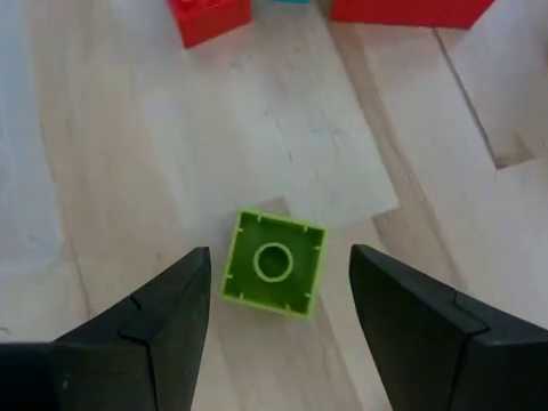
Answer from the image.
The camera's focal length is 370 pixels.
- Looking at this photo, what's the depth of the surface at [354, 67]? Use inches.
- About 6.4 in.
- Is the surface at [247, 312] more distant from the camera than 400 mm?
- No.
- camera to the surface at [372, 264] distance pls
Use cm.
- About 9.1 cm.
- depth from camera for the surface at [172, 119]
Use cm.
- About 15.5 cm.
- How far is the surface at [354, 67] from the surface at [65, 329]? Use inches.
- About 6.3 in.
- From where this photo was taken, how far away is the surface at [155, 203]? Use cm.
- About 15.0 cm.
